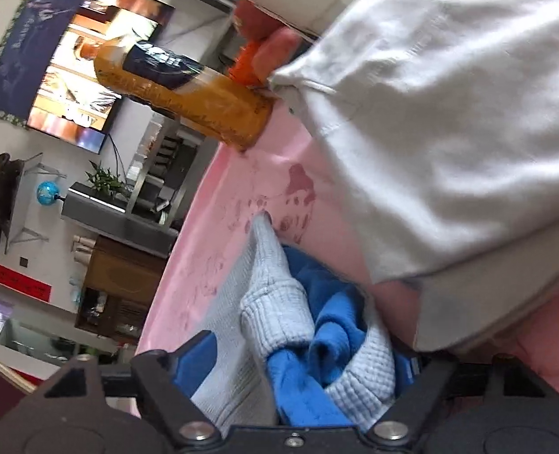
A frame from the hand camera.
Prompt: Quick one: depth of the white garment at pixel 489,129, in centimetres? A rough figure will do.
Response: 8

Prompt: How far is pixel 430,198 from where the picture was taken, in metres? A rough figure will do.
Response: 0.10

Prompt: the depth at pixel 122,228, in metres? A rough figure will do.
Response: 2.25

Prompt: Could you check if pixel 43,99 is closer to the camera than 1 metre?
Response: no

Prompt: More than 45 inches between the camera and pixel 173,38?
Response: yes

